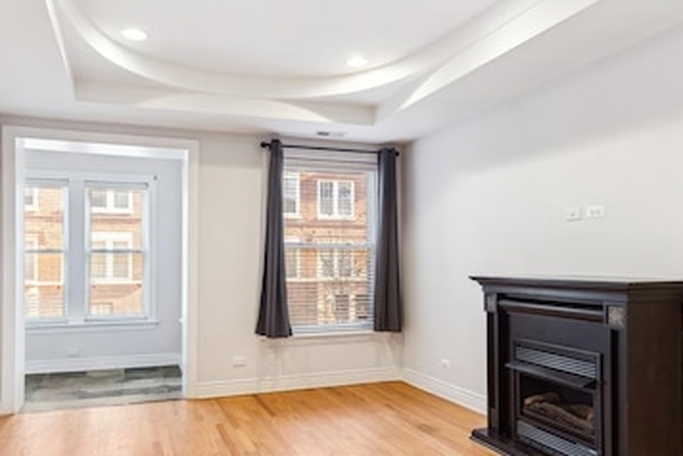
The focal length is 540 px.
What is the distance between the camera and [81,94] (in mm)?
4065

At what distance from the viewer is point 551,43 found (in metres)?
3.20

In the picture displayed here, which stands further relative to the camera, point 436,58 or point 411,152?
point 411,152

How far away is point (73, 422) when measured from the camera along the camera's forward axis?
4023 millimetres

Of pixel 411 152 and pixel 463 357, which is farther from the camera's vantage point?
pixel 411 152

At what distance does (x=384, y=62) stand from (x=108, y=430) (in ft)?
11.4

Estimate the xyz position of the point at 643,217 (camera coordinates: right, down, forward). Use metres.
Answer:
(1.70, -0.05, 3.19)

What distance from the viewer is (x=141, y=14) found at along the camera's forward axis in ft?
11.1

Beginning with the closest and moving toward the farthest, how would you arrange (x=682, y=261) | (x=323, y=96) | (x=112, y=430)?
(x=682, y=261) → (x=112, y=430) → (x=323, y=96)

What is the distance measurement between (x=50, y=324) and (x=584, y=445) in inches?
218

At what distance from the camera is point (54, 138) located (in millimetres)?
4504

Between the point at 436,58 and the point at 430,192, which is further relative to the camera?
the point at 430,192

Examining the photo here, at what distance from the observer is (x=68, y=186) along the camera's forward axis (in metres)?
6.20

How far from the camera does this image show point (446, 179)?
5.02 metres

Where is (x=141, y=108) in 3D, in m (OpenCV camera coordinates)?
(-1.58, -0.93, 4.25)

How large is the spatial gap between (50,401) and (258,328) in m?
1.96

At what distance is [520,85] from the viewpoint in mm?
3945

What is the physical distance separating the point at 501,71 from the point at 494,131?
2.78 feet

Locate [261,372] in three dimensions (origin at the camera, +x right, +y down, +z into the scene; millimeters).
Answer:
(-772, 1396, 5089)

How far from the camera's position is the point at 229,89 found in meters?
4.46

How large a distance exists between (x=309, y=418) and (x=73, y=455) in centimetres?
172

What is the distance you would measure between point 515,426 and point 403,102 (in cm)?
255

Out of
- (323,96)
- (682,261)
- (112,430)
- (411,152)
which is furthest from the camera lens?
(411,152)
